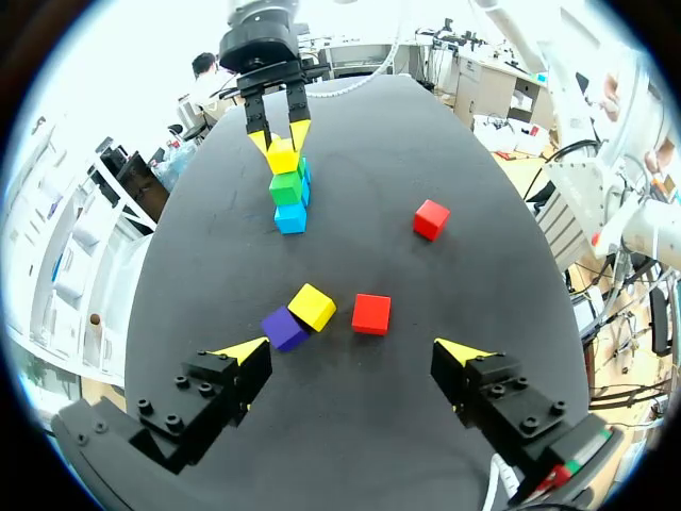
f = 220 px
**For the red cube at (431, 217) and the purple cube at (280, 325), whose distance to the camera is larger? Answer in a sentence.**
In this photo, of the red cube at (431, 217) and the purple cube at (280, 325), the more distant one is the red cube.

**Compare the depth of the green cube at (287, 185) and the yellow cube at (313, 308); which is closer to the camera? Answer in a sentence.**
Of the yellow cube at (313, 308) and the green cube at (287, 185), the one nearer the lens is the yellow cube.

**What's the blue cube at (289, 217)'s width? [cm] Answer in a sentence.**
The real width of the blue cube at (289, 217) is roughly 3.7 cm.

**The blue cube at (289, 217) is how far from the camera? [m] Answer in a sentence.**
The range from the camera to the blue cube at (289, 217) is 0.251 m.

